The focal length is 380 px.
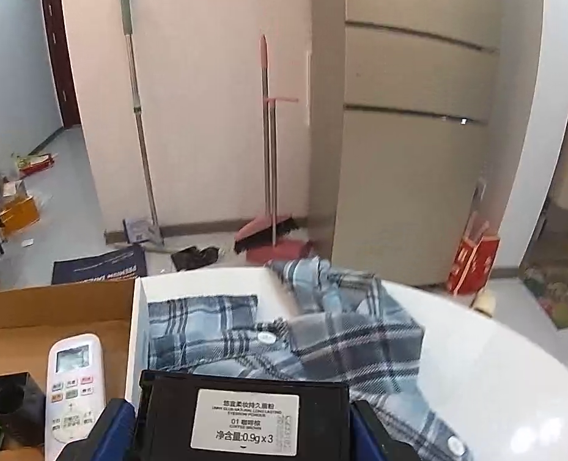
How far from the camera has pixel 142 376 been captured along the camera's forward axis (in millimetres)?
107

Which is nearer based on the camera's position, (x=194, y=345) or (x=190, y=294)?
(x=194, y=345)

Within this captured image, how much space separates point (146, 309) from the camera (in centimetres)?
24.2

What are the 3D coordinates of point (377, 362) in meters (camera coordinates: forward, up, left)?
(0.217, -0.079, -0.060)

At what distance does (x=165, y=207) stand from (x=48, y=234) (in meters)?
0.77

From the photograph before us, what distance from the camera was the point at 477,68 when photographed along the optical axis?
100.4 centimetres

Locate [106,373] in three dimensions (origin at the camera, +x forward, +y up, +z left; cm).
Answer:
(22.0, -9.4, 12.0)

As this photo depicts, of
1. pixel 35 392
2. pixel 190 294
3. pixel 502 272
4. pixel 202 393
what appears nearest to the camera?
pixel 202 393

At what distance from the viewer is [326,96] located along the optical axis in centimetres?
122.9

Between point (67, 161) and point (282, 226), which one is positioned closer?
point (282, 226)

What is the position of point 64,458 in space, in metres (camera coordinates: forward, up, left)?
(0.065, -0.052, 0.051)

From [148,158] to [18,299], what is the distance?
4.528 feet

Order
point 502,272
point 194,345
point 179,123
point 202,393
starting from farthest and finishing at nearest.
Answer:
1. point 502,272
2. point 179,123
3. point 194,345
4. point 202,393

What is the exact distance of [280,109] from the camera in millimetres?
1494

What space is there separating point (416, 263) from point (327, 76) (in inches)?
29.81

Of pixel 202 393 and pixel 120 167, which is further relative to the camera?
pixel 120 167

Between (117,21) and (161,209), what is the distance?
86.6 centimetres

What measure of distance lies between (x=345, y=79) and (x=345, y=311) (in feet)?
3.01

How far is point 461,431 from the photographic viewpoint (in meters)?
0.21

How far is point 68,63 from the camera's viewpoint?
3.39 m

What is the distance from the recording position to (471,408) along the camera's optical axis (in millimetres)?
221

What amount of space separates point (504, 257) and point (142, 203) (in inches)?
66.06

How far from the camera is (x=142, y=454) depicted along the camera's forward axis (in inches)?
3.51
